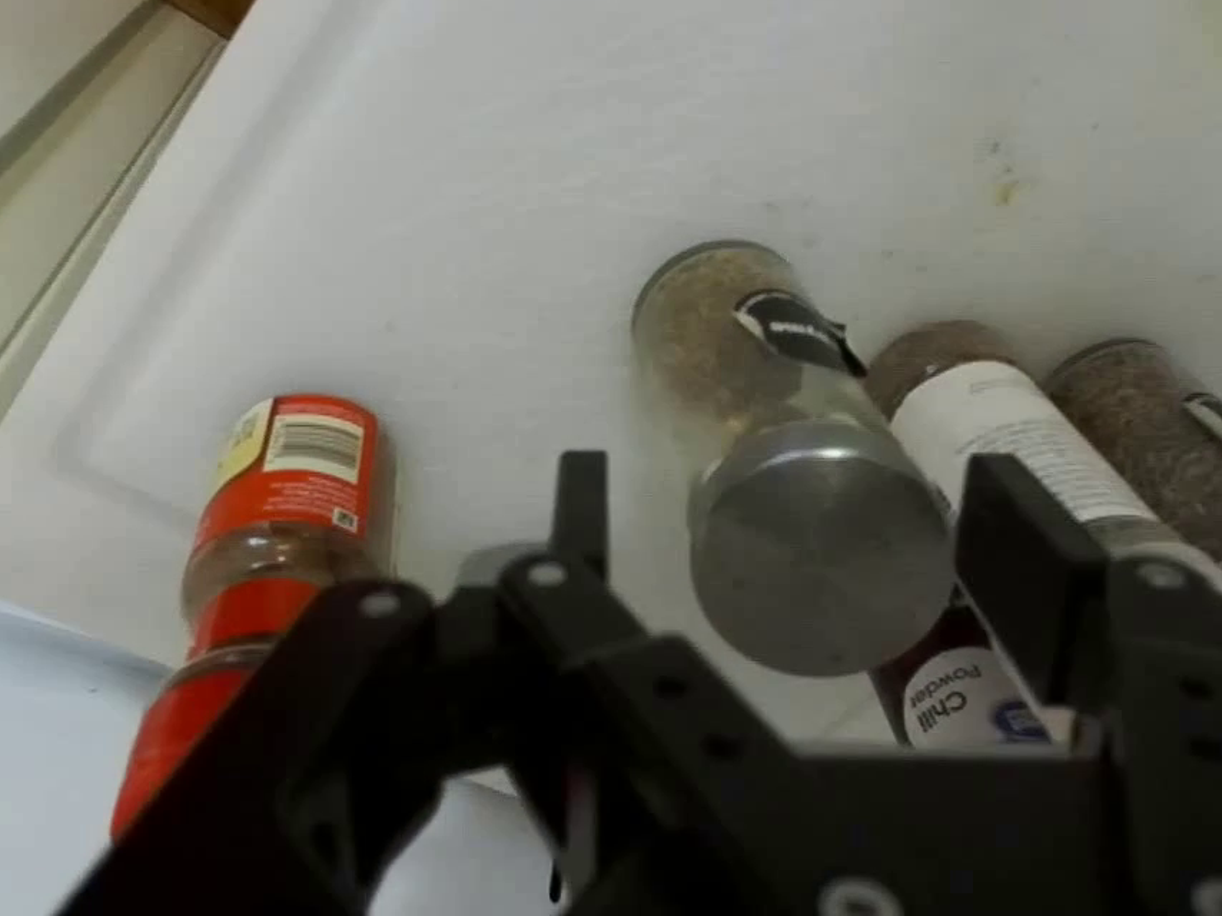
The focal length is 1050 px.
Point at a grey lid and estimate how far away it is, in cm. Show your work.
Location: (822, 548)
Edges: (798, 422), (840, 675)
Span in pixels = √((840 − 798)² + (675 − 422)²) = 256 px
Actual span ≈ 4.5 cm
Depth = focal length × actual span / span in pixels = 1050 × 4.5 / 256 = 18.5 cm
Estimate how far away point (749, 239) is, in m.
0.246
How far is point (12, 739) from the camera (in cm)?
30.7
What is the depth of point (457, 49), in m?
0.216
